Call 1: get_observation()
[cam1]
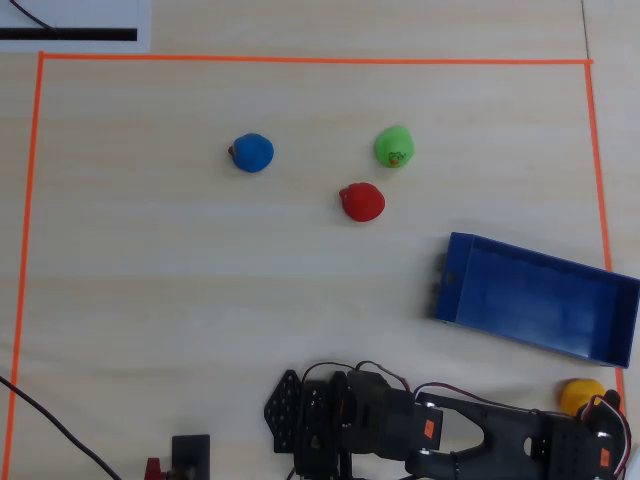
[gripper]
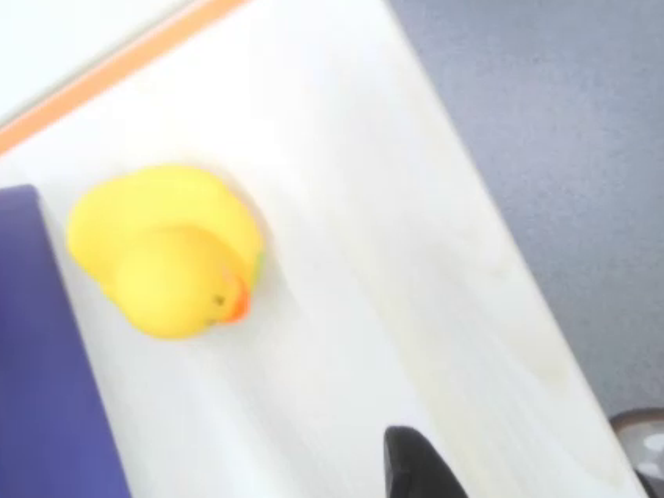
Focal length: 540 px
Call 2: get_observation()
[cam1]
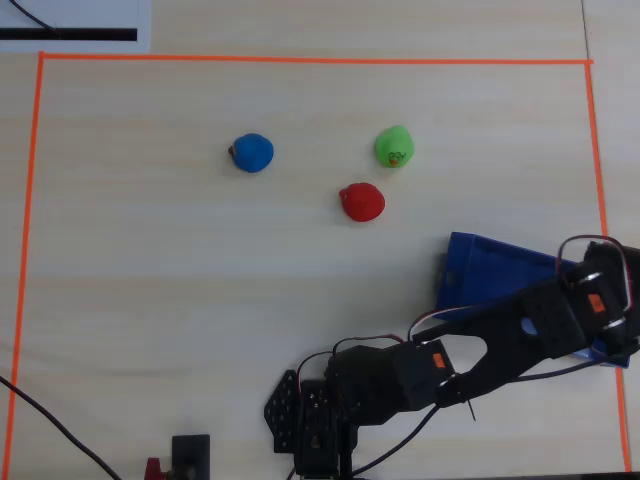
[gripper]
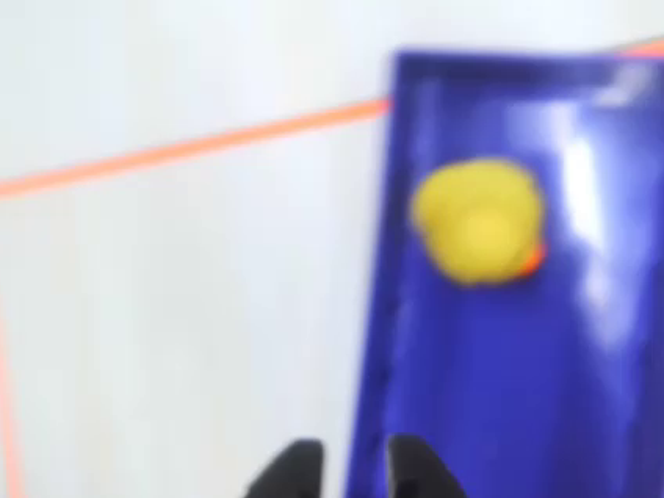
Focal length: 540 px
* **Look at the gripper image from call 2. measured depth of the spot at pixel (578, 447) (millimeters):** 242
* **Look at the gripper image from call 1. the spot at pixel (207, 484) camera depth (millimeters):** 187
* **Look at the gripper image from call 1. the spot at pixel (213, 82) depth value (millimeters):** 187
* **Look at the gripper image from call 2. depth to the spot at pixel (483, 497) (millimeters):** 250
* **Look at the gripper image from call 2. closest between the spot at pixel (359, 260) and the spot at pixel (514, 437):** spot at pixel (514, 437)
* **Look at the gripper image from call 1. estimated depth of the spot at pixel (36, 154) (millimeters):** 190
